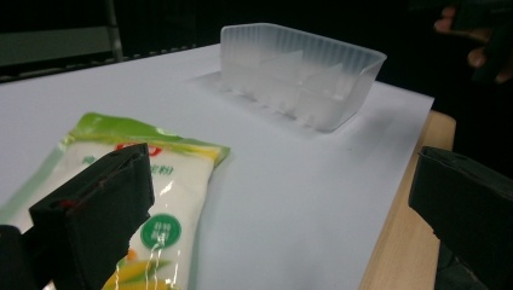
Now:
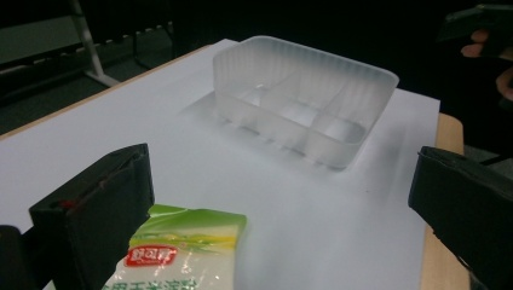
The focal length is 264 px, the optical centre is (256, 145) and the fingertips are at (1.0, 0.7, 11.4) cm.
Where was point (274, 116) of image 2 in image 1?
[269, 78]
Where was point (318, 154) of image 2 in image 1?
[307, 115]
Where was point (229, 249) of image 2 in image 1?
[207, 158]
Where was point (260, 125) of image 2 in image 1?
[257, 91]
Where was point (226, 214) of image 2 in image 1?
[212, 143]
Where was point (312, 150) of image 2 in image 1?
[302, 112]
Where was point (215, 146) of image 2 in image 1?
[214, 105]
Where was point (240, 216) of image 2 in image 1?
[224, 147]
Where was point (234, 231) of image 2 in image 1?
[216, 150]
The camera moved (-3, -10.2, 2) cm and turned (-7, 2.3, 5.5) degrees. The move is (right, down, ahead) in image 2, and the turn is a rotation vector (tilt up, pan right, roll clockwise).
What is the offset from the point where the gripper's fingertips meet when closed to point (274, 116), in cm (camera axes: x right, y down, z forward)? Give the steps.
Match in image 1: (269, 78)
Lens distortion: small
Without the rotation = (269, 78) rotated by (7, -2.3, -5.5) degrees = (250, 42)
Disparity in y = 42 - 116 = -74 px
Pixels from centre = 42 - 145 = -103 px
Depth = (focal length * move down - pixels from centre * move ahead) / disparity = (264 * (-10.2) - (-103) * 2) / (-74) = (-2692.8 - (-206)) / (-74) = -2486.8 / (-74) = 33.6 cm
Right of the camera = (x - centre x) * depth / focal length = (274 - 256) * 33.6 / 264 = 2.3 cm
Down from the camera = (y - centre y) * depth / focal length = (116 - 145) * 33.6 / 264 = -3.7 cm
Offset = (right, down, depth) - fingertips = (2.3, -3.7, 33.6) - (1.0, 0.7, 11.4) = (1.3, -4.4, 22.2) cm
Would the fingertips close on that exact spot? no
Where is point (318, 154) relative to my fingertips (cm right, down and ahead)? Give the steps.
Match in image 1: (307, 115)
Lens distortion: small
Without the rotation = (307, 115) rotated by (7, -2.3, -5.5) degrees = (292, 78)
Disparity in y = 78 - 154 = -76 px
Pixels from centre = 78 - 145 = -67 px
Depth = (focal length * move down - pixels from centre * move ahead) / disparity = (264 * (-10.2) - (-67) * 2) / (-76) = (-2692.8 - (-134)) / (-76) = -2558.8 / (-76) = 33.7 cm
Right of the camera = (x - centre x) * depth / focal length = (318 - 256) * 33.7 / 264 = 7.9 cm
Down from the camera = (y - centre y) * depth / focal length = (154 - 145) * 33.7 / 264 = 1.1 cm
Offset = (right, down, depth) - fingertips = (7.9, 1.1, 33.7) - (1.0, 0.7, 11.4) = (6.9, 0.4, 22.3) cm
Would the fingertips close on that exact spot? no
